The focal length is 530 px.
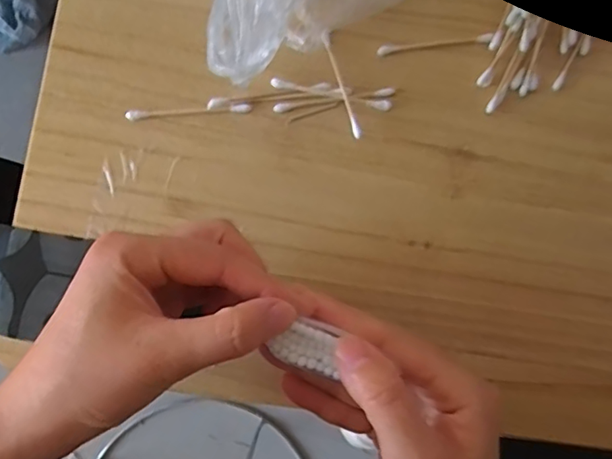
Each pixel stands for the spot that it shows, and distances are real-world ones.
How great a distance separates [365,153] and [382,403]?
157 millimetres

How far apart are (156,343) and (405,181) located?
0.573ft

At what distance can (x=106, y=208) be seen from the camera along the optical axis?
30.6 cm

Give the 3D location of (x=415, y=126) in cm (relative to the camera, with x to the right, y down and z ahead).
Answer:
(6.6, -6.1, 31.4)

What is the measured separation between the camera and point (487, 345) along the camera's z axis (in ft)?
0.978

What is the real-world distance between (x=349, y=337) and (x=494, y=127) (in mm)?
172

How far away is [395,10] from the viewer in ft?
1.038

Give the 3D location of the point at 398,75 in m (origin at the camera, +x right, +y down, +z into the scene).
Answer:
(0.056, -0.093, 0.317)

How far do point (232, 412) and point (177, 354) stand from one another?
653 mm

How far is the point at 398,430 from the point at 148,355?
0.098 meters

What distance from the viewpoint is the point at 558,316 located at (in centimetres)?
30.4

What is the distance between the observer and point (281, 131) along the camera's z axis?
0.312 metres

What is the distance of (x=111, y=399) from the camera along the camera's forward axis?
7.72 inches

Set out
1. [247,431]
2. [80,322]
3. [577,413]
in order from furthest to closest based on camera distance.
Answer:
[247,431] > [577,413] > [80,322]

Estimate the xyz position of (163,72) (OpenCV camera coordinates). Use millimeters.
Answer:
(-85, -94, 315)

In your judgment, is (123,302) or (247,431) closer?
(123,302)

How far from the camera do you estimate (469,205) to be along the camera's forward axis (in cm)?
30.9

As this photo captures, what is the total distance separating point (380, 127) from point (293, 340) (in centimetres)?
14.7

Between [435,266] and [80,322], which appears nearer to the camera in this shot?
[80,322]

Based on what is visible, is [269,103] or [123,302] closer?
[123,302]

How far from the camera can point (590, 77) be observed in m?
0.321

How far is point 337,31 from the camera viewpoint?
317 millimetres

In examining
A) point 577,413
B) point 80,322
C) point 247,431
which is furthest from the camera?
point 247,431
